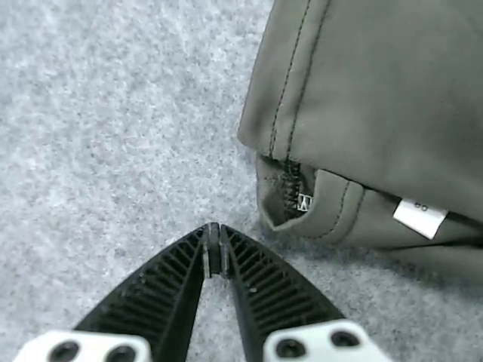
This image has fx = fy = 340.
the white label @ (420, 217) real-world length (meters)	0.015
